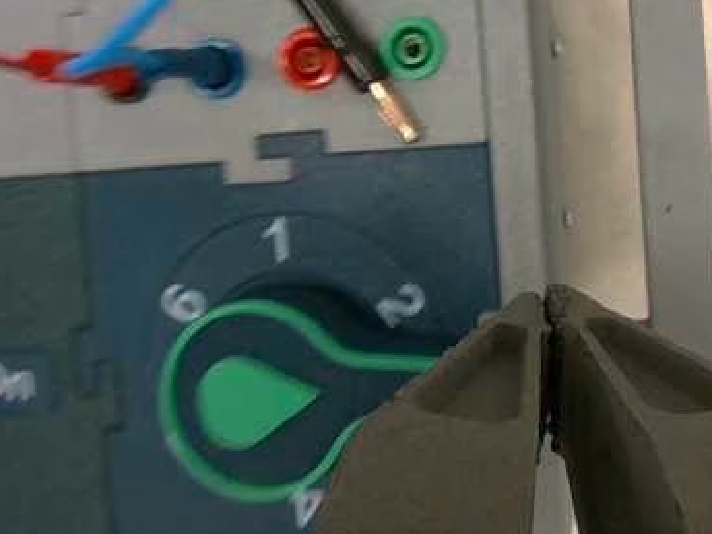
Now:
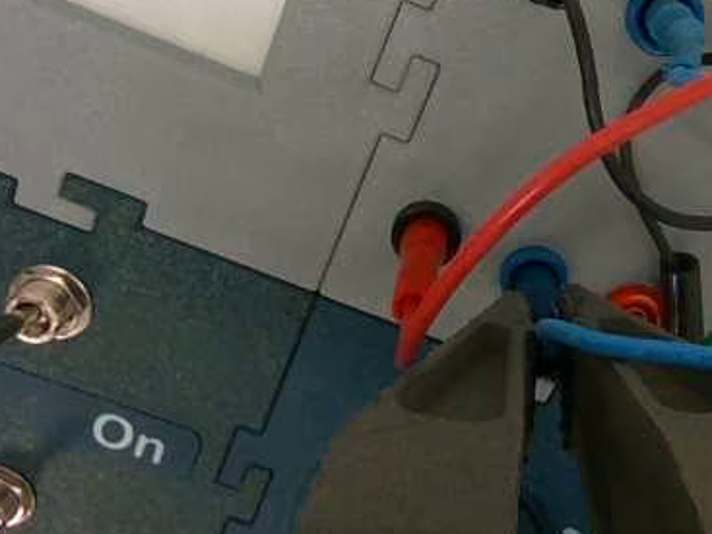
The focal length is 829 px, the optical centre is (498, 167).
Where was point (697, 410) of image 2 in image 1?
on the gripper
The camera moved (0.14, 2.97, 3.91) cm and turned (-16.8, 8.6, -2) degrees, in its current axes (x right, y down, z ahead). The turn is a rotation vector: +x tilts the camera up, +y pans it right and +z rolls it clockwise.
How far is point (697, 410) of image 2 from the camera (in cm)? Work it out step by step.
In image 1: it moves with the camera, so can't triangulate
Estimated depth: about 8.8 cm
